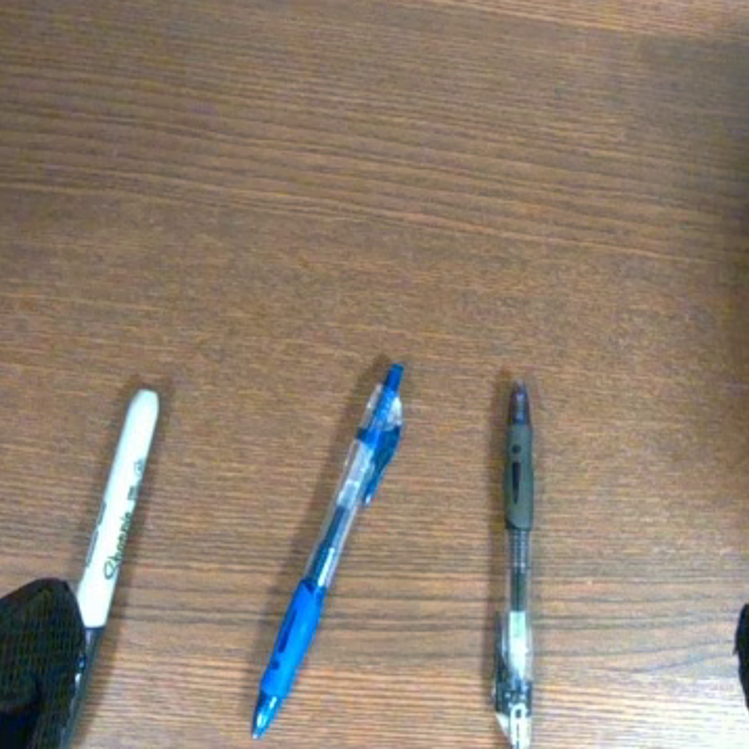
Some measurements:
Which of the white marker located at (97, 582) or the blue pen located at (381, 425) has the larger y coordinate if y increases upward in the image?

the blue pen

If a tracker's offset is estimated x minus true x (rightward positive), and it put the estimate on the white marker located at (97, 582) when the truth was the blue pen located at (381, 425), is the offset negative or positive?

negative

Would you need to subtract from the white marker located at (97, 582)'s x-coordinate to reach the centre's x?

no

